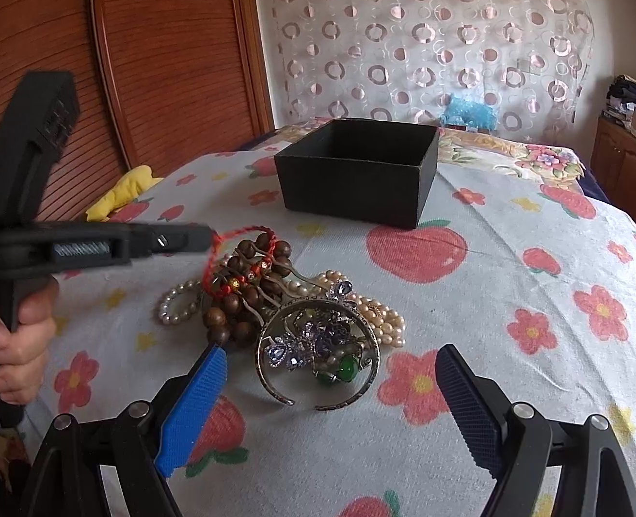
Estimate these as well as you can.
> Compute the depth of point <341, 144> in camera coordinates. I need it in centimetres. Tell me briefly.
Approximately 34.0 centimeters.
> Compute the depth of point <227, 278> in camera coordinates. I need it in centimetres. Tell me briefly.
Approximately 17.1 centimeters.
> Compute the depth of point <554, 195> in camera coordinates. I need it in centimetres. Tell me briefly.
Approximately 26.2 centimeters.
